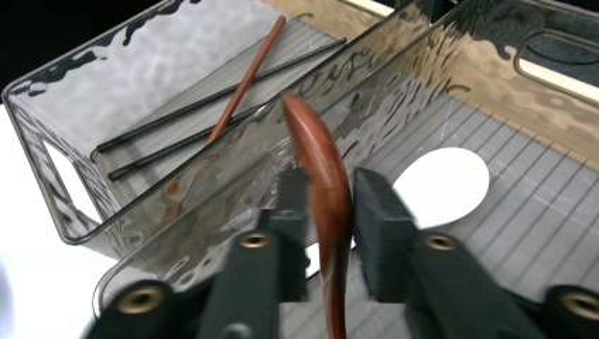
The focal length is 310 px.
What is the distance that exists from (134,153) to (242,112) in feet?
0.32

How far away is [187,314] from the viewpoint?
0.06 meters

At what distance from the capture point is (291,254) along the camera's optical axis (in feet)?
0.25

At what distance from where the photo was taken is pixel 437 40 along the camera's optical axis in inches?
7.19

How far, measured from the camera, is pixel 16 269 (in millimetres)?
217

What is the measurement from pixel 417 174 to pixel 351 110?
5.8 cm

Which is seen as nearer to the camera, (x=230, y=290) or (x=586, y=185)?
(x=230, y=290)

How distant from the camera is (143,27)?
0.779ft

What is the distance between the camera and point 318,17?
311 millimetres

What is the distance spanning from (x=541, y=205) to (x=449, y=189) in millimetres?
58

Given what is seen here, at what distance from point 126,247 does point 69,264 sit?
106 mm

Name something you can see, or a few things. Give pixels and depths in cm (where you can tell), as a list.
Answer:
- white spoon (442, 187): 17.7 cm
- reddish-brown wooden spoon (321, 163)

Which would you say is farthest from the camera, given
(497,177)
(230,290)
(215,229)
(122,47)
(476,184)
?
(122,47)

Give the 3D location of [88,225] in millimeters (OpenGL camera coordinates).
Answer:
(-109, -29, -157)

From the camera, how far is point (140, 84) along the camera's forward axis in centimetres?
26.0

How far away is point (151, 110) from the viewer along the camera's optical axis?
0.28 m

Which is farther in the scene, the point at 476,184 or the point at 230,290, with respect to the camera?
the point at 476,184

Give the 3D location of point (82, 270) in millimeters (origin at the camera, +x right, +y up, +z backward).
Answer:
(-148, -69, -208)
